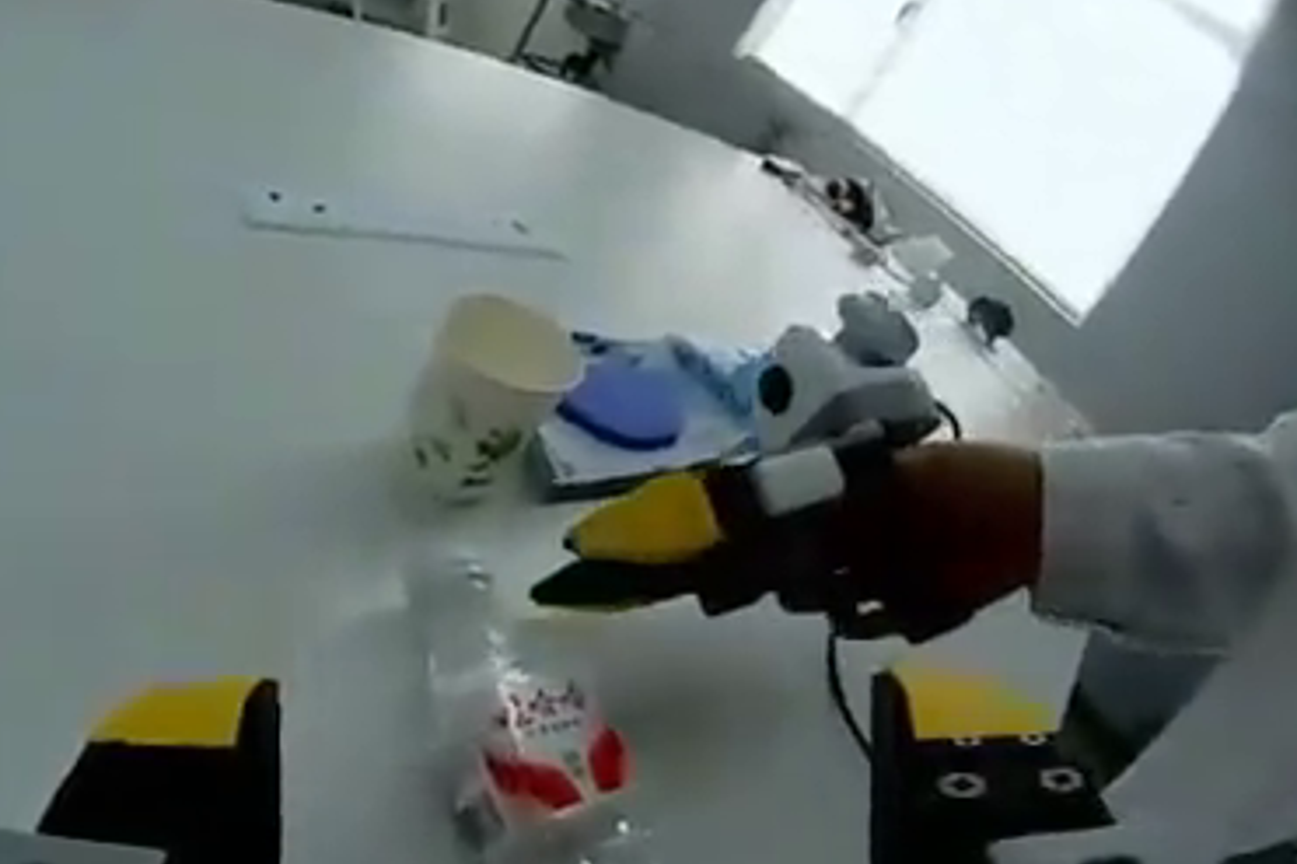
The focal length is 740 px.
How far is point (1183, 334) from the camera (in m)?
1.73
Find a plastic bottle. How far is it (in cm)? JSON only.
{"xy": [533, 767], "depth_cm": 19.3}
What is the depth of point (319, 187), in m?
0.52
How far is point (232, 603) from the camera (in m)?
0.24
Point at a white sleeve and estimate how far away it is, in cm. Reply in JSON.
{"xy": [1169, 533], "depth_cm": 23.0}
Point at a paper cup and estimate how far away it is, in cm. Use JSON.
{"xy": [487, 386], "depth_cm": 29.7}
